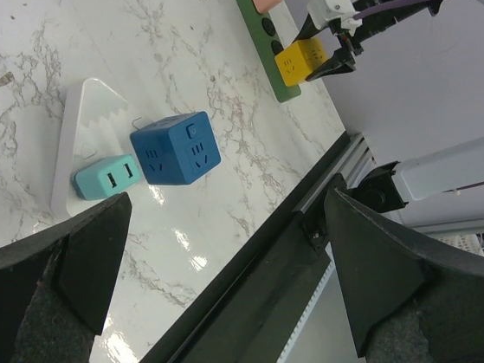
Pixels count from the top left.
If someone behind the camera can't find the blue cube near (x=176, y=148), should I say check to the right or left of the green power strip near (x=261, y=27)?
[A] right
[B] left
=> [B] left
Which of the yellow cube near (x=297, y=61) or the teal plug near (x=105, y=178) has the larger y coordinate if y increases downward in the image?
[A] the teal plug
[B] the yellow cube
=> [A] the teal plug
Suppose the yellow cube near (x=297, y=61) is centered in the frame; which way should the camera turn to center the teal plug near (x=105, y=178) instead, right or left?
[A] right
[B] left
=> [B] left
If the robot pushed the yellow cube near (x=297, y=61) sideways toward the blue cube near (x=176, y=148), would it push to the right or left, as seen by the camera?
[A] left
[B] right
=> [A] left
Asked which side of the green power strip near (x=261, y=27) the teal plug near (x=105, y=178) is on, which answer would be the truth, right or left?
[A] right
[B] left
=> [B] left
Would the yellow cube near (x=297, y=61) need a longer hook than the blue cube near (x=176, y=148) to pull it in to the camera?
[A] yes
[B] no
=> [A] yes
